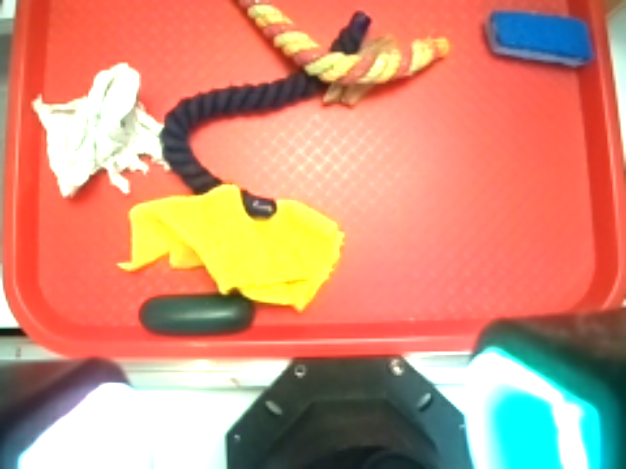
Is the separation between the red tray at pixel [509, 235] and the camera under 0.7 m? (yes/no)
yes
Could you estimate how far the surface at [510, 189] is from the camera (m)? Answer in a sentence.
Looking through the camera, the surface at [510, 189] is about 0.283 m away.
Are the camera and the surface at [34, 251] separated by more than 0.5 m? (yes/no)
no
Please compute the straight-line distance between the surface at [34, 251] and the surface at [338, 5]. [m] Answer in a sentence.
The actual distance between the surface at [34, 251] and the surface at [338, 5] is close to 0.254 m.
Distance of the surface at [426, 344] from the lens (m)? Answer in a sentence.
In this image, the depth of the surface at [426, 344] is roughly 0.264 m.
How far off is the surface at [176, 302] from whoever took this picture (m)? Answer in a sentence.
In this image, the depth of the surface at [176, 302] is roughly 0.266 m.
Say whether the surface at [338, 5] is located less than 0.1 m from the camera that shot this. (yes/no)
no
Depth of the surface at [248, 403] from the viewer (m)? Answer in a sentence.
The surface at [248, 403] appears at a camera distance of 0.276 m.
